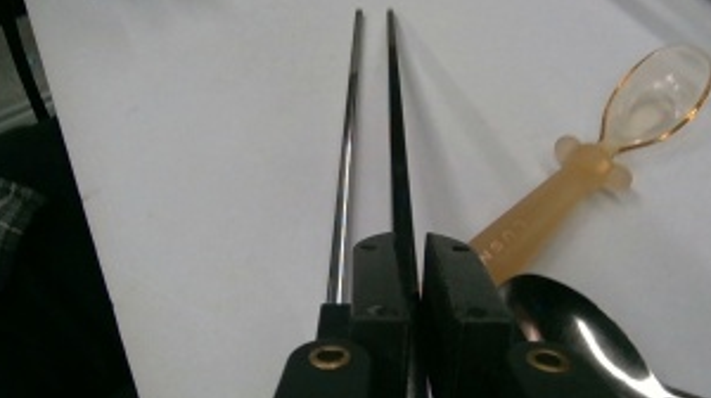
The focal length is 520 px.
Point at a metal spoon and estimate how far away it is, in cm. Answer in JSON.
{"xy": [558, 316], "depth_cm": 14.3}
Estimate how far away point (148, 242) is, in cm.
18.7
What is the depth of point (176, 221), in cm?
19.0
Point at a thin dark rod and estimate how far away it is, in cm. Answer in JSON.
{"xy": [342, 209], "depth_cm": 18.3}
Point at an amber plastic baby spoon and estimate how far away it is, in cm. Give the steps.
Position in the image: (662, 88)
Opposite edges: (571, 137), (620, 188)
Size in the image = √((620 − 571)² + (188 − 137)²) = 71 px
True size ≈ 2.4 cm
Depth = focal length × true size ÷ size in the image = 520 × 2.4 ÷ 71 = 17.6 cm
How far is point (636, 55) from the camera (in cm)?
20.0
